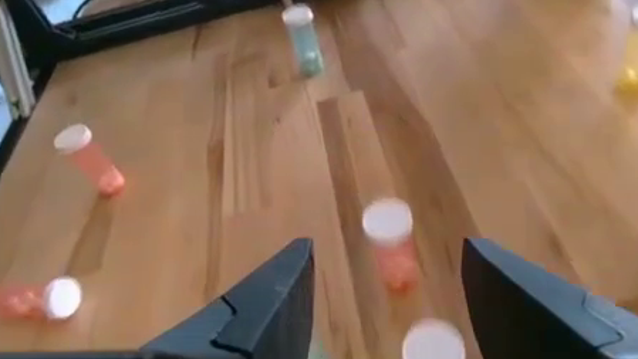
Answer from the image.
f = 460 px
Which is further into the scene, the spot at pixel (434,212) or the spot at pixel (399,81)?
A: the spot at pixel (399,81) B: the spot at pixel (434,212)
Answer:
A
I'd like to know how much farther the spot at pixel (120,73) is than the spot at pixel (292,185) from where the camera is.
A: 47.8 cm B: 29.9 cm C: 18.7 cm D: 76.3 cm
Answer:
C
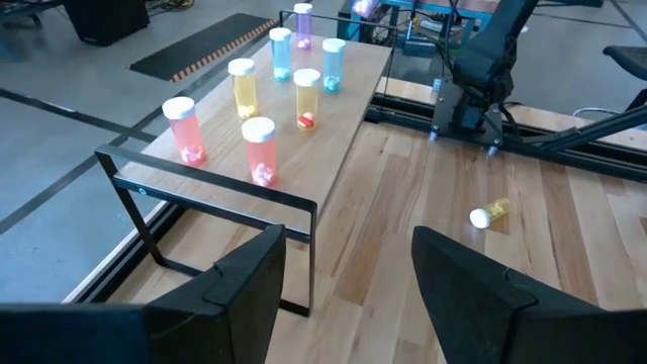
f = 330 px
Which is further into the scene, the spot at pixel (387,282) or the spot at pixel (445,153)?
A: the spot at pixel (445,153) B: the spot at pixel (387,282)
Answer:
A
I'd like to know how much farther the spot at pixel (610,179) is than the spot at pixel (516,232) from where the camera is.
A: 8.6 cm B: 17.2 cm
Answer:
A
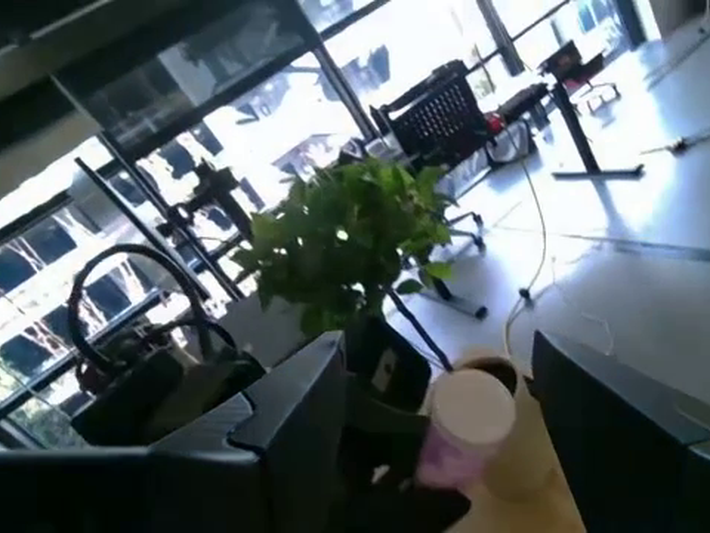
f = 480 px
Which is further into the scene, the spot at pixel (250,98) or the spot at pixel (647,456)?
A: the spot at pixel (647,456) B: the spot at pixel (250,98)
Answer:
B
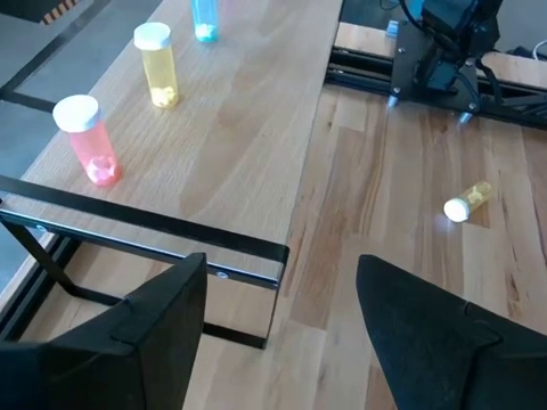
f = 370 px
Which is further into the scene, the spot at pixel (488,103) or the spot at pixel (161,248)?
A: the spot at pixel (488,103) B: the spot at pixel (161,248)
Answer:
A
